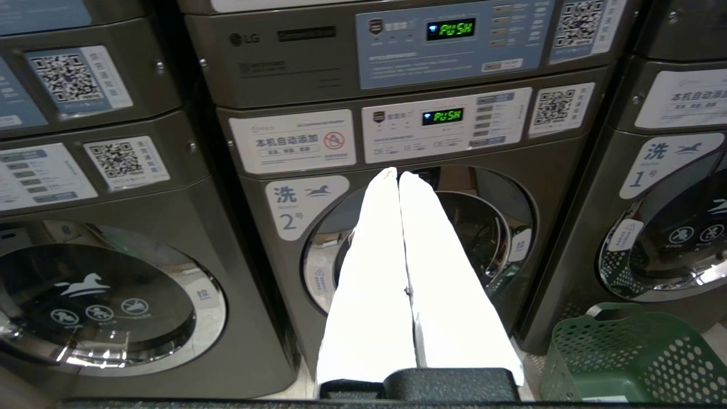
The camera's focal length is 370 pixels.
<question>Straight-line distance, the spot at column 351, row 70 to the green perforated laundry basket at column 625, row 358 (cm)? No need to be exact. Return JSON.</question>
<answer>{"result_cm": 119}</answer>
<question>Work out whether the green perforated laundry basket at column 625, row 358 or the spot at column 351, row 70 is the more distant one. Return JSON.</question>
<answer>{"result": "green perforated laundry basket at column 625, row 358"}</answer>
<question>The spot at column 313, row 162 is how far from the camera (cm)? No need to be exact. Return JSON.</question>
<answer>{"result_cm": 62}</answer>
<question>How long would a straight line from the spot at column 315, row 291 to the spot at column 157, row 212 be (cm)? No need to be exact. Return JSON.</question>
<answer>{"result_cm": 37}</answer>
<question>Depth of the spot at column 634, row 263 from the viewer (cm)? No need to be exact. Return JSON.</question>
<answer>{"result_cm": 91}</answer>
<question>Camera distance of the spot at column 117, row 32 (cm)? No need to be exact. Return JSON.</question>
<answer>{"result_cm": 47}</answer>
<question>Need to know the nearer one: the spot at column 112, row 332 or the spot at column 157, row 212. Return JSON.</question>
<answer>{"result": "spot at column 157, row 212"}</answer>
